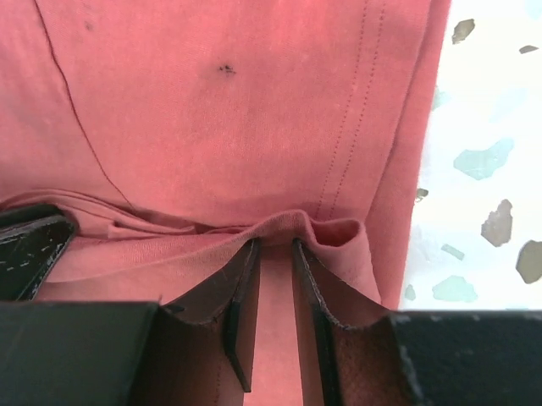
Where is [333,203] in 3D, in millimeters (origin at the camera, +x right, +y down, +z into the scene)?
(23, -2, 141)

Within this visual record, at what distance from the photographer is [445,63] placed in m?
0.124

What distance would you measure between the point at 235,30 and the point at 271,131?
1.62 inches

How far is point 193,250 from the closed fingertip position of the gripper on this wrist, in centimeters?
3.8

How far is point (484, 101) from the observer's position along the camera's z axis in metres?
0.125

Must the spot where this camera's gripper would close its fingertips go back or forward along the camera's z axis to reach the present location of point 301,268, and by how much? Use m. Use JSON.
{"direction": "back", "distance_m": 0.040}

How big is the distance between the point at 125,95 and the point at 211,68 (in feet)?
0.136

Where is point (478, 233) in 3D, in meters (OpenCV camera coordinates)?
(0.087, 0.011, 0.142)

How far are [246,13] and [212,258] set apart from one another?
103 millimetres

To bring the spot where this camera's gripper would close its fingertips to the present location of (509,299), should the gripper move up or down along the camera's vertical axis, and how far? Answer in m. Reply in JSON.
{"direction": "down", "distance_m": 0.023}

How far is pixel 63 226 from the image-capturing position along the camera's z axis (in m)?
0.167

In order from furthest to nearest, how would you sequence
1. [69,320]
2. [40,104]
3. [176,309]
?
[40,104] > [176,309] > [69,320]

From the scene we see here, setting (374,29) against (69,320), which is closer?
(69,320)

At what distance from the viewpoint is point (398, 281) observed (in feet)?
0.493

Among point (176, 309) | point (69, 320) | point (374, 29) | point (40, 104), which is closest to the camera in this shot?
point (69, 320)

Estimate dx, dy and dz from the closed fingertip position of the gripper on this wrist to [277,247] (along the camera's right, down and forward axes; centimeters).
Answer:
(0.1, 0.0, 0.1)

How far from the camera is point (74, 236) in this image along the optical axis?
0.575ft

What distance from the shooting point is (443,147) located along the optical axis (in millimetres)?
134

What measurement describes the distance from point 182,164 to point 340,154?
0.227 ft

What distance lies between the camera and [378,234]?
14.3 cm

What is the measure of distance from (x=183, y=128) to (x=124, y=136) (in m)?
0.029

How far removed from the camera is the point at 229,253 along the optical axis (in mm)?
151

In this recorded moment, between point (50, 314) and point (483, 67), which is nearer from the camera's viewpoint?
point (50, 314)

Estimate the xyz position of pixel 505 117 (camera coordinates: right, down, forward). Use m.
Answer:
(0.087, -0.035, 0.126)

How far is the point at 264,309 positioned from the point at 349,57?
12.0 cm

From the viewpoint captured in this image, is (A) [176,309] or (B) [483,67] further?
(B) [483,67]

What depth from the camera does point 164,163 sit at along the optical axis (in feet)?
0.494
